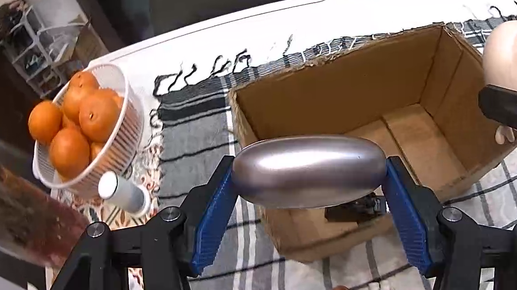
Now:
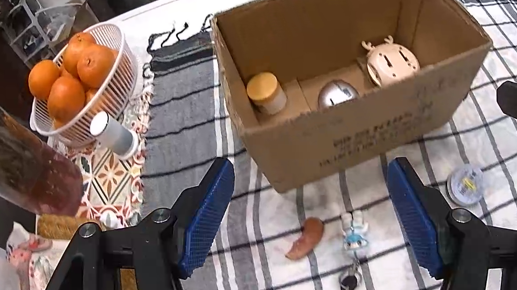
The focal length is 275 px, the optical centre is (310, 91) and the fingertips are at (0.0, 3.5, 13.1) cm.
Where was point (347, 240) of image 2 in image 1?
out of view
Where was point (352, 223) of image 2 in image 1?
out of view
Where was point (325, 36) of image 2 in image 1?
[352, 98]
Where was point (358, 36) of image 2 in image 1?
[385, 93]
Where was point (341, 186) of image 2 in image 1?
[368, 255]
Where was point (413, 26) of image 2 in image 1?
[444, 83]
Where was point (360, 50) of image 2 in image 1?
[387, 107]
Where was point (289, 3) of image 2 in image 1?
[317, 71]
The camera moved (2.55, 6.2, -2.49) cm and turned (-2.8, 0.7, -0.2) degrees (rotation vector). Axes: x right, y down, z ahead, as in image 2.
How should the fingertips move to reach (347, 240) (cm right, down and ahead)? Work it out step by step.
Same point in image 1: out of view, so can't triangulate
Depth by eye ~ 24.3 cm
Right of the camera ~ 3.7 cm
Down from the camera ~ 14.8 cm
From the fingertips = (right, down, depth) - fingertips = (3.7, 14.8, 24.3) - (0.0, 3.5, 13.1) = (3.7, 11.3, 11.2) cm
Between the fingers? no
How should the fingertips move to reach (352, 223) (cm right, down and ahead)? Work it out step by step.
Same point in image 1: out of view, so can't triangulate
Depth by eye ~ 25.7 cm
Right of the camera ~ 4.3 cm
Down from the camera ~ 13.5 cm
From the fingertips = (right, down, depth) - fingertips = (4.3, 13.5, 25.7) - (0.0, 3.5, 13.1) = (4.3, 10.0, 12.6) cm
Between the fingers? no
